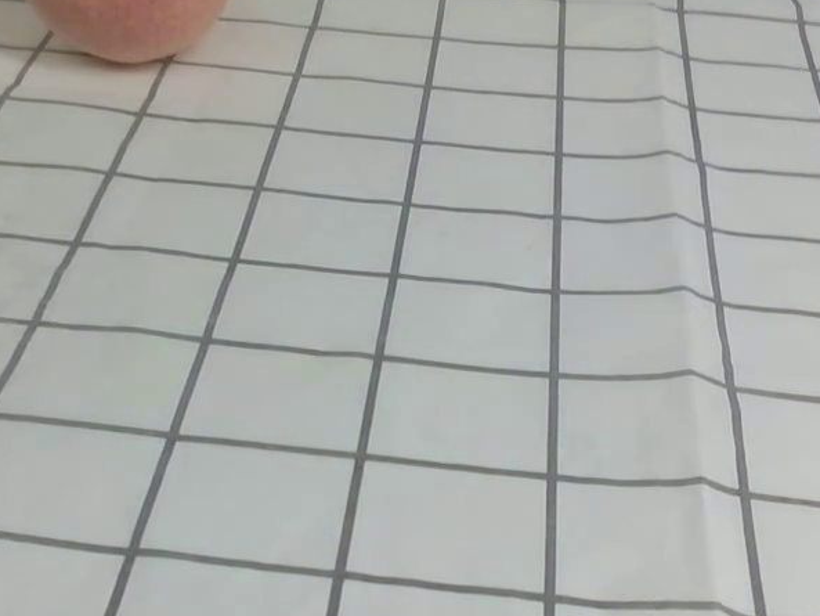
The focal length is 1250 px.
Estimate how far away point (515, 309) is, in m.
0.35
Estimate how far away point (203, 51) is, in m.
0.46
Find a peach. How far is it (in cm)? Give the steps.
Location: (133, 8)
Edge pixels: (38, 13), (219, 13)
Span in pixels = 219 − 38 = 181 px
Physical span ≈ 6.1 cm
Distance = focal length × physical span / span in pixels = 1250 × 6.1 / 181 = 42.1 cm
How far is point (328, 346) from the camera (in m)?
0.34
